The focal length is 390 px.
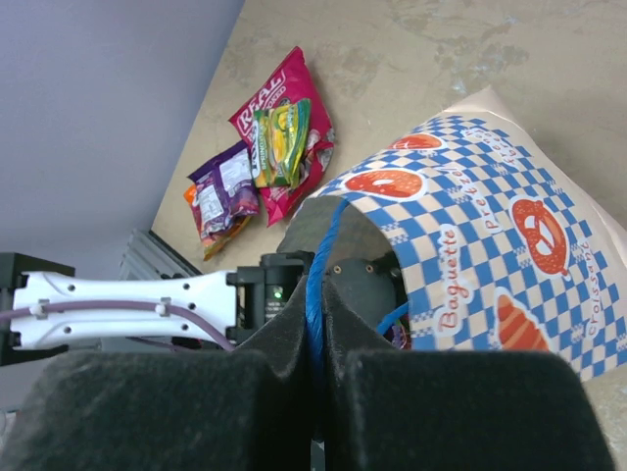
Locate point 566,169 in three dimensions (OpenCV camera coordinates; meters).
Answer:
(0.291, -0.084, 0.449)

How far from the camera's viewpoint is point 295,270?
0.343 meters

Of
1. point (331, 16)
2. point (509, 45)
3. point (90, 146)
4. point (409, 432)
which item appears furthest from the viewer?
point (90, 146)

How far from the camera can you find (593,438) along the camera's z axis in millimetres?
29

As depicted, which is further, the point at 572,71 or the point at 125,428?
the point at 572,71

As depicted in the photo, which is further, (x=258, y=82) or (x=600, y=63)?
(x=258, y=82)

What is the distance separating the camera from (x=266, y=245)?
682 mm

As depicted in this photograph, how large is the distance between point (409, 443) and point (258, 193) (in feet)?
2.234

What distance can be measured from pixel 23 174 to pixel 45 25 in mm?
253

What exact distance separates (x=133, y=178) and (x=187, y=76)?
24.8 cm

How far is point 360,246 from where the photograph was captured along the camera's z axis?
0.882 feet

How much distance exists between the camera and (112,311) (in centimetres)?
32.0

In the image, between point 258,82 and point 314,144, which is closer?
point 314,144

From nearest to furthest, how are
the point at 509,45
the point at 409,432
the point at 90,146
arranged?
the point at 409,432
the point at 509,45
the point at 90,146

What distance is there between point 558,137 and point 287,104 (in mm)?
378

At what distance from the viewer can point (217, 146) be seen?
31.26 inches

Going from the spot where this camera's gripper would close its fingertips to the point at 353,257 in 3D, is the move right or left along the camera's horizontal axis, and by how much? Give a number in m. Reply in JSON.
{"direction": "right", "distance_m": 0.024}

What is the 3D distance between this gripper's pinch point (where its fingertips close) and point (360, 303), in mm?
114

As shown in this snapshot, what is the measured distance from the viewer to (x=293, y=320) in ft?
0.319

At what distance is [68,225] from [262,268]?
63.4 centimetres

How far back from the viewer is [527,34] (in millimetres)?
492

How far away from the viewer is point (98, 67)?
69.3 cm

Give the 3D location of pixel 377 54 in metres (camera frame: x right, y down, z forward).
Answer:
(0.092, -0.297, 0.611)

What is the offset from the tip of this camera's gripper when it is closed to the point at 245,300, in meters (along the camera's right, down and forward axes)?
(-0.063, 0.036, 0.184)

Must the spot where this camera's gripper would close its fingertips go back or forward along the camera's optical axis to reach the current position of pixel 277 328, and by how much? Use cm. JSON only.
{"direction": "back", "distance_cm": 5.8}

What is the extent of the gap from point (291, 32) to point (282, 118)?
0.242 meters

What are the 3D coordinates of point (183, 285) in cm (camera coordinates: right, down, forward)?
(-11.7, 3.8, 33.1)
